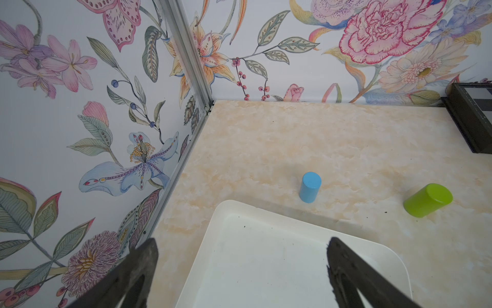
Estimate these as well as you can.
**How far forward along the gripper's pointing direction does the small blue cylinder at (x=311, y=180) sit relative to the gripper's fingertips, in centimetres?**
17.0 cm

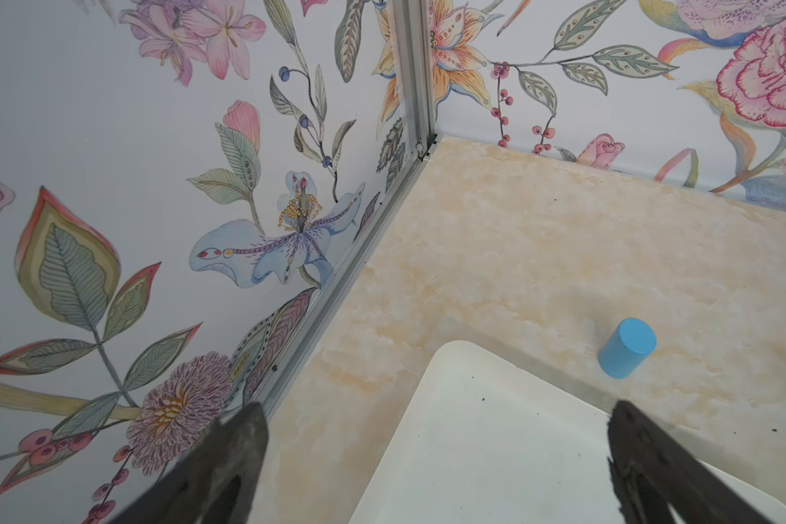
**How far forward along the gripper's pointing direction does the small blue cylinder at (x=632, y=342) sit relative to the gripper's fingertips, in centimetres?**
15.1 cm

